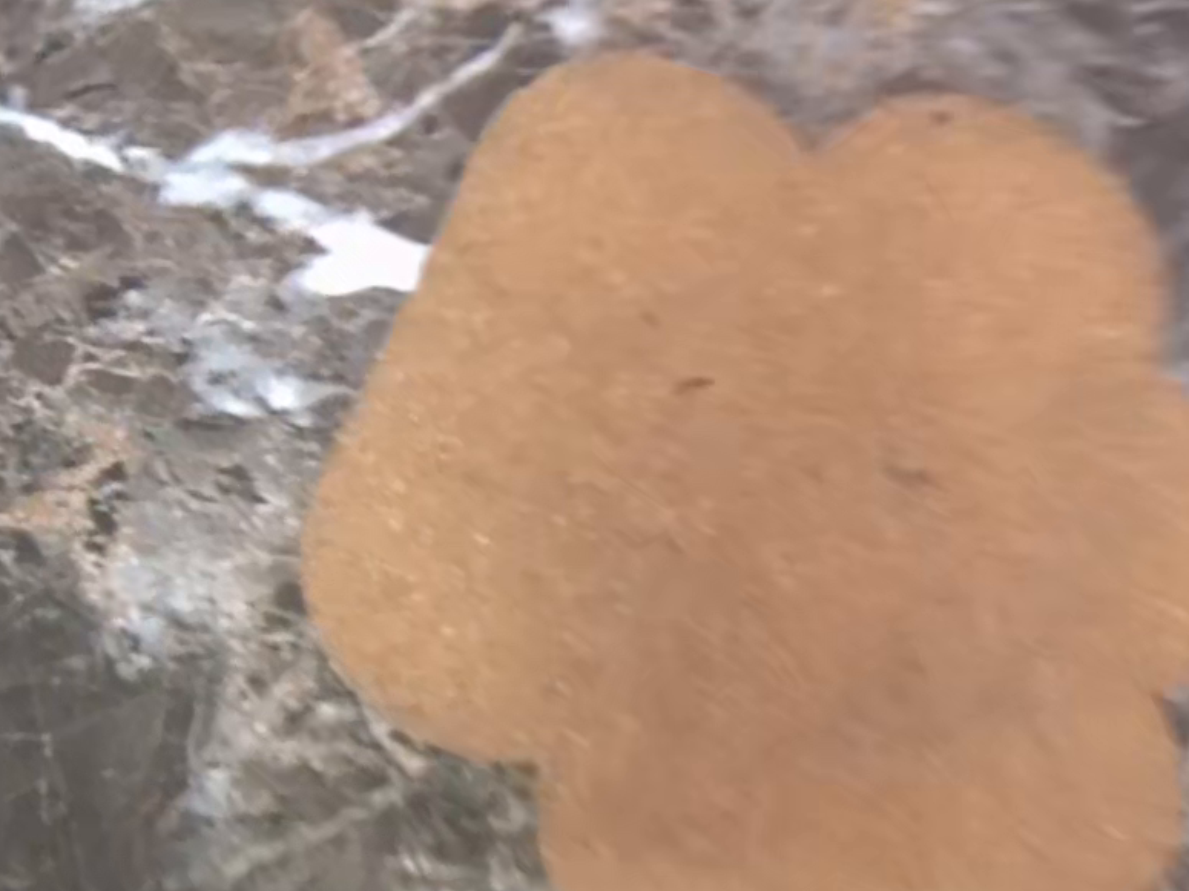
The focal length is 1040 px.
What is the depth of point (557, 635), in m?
0.134
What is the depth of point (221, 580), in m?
0.139
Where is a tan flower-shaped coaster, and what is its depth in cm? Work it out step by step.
Position in the image: (783, 526)
Opposite edges: (390, 340), (1166, 706)
Size in pixels = √((1166 - 390)² + (706 - 340)²) = 858 px
Real size ≈ 11.1 cm
Depth = focal length × real size / size in pixels = 1040 × 11.1 / 858 = 13.5 cm
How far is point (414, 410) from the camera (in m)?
0.135
